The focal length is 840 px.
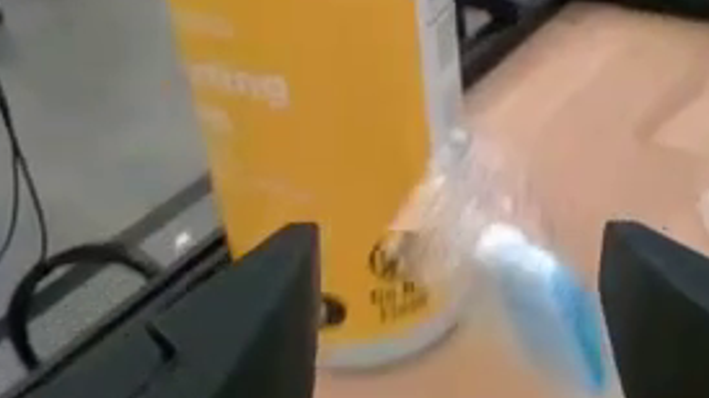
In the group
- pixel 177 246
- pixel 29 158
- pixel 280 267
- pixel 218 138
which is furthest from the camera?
pixel 29 158

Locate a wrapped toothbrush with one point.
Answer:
(560,334)

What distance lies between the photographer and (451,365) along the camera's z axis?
353 millimetres

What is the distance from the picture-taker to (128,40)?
8.817 feet

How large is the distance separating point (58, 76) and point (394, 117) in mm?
2453

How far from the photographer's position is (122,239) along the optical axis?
1.824 metres

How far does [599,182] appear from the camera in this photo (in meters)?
0.432

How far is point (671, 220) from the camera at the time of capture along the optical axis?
401 millimetres

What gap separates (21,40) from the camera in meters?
2.806

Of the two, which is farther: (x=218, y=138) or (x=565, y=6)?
(x=565, y=6)

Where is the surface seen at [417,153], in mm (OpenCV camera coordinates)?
(23, -17, 304)

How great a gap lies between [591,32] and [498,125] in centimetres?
13.1

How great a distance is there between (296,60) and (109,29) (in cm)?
267.1

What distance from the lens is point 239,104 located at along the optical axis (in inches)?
11.35

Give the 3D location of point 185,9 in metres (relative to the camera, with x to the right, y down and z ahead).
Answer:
(-0.056, -0.064, 0.276)

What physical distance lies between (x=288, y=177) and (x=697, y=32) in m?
0.366

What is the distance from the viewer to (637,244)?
97mm

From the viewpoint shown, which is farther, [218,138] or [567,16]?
[567,16]
